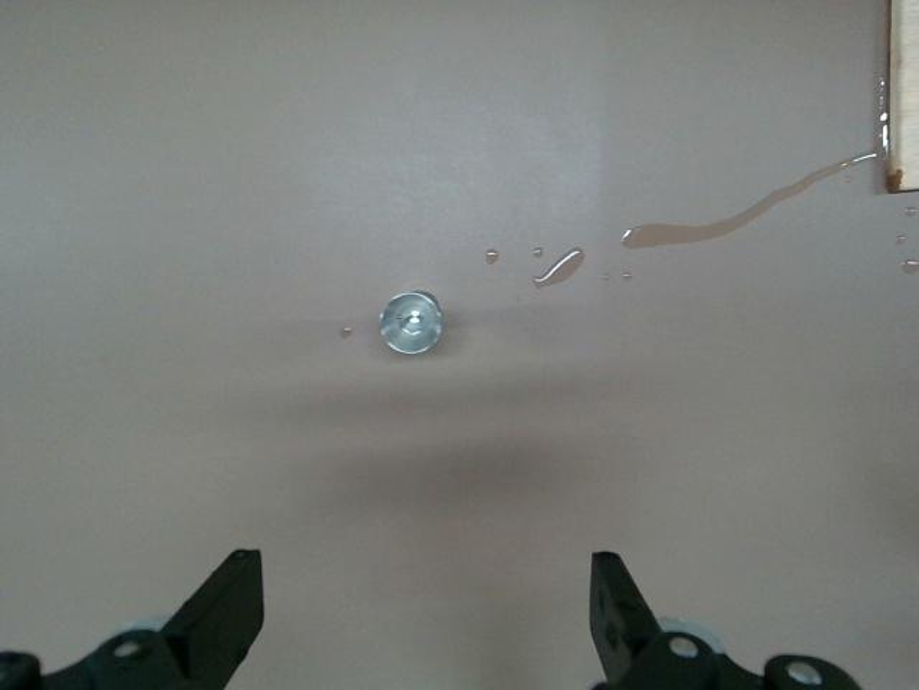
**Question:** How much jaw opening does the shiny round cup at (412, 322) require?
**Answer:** about 0.062 meters

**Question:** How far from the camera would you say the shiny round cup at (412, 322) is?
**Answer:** about 0.546 meters

